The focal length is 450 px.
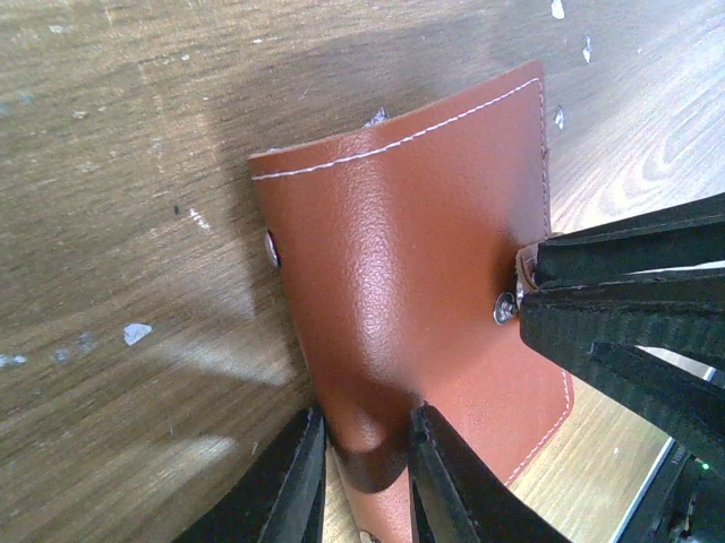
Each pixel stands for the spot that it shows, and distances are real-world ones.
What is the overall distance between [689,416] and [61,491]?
110 mm

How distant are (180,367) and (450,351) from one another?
2.20 inches

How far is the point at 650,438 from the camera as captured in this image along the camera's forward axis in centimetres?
26.7

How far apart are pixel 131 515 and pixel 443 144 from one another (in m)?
0.09

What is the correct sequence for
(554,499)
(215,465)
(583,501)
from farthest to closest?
(583,501) → (554,499) → (215,465)

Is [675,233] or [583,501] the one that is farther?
[583,501]

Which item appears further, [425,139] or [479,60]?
[479,60]

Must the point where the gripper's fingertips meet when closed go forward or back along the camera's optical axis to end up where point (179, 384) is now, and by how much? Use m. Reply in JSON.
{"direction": "back", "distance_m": 0.018}

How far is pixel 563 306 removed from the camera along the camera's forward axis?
0.288ft

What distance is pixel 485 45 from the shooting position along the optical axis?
11.3 cm

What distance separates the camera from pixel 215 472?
0.08m

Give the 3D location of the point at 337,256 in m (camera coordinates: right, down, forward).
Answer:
(-0.004, -0.003, 0.075)

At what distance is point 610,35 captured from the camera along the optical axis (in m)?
0.15

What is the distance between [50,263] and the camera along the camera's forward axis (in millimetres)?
62

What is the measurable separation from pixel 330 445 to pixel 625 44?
0.17 meters

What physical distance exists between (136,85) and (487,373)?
0.10 meters

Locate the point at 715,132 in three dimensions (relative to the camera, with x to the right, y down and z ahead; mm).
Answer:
(199, -81, 247)

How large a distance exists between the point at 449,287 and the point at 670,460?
29.7 centimetres

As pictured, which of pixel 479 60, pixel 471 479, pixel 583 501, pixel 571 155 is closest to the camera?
pixel 471 479

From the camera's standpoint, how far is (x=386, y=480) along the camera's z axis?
0.09 meters

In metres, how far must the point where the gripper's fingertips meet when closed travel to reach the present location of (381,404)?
0.01

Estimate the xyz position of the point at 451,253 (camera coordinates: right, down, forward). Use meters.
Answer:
(0.019, -0.005, 0.093)

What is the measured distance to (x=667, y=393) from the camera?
8.7cm

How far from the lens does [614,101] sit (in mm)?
164

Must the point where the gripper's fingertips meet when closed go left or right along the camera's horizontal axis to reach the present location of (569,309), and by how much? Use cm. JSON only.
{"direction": "right", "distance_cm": 4.0}

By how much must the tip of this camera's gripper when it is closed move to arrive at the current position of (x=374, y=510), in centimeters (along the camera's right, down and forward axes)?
(0.2, 1.8, 0.2)
